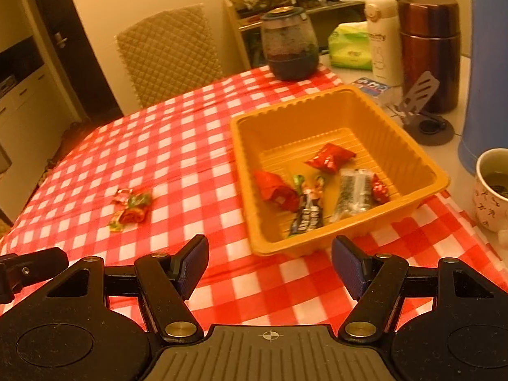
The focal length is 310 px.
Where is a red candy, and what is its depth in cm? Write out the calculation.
Position in the image: (331, 156)
Edge pixels: (321, 148), (339, 168)
Apparent size = sqrt((339 - 321)**2 + (168 - 148)**2) = 27 px
True size ~ 3.8 cm
Distance = focal length * true size / apparent size = 310 * 3.8 / 27 = 43.6 cm
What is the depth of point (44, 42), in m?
2.389
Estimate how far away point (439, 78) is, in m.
0.447
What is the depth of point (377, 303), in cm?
6.7
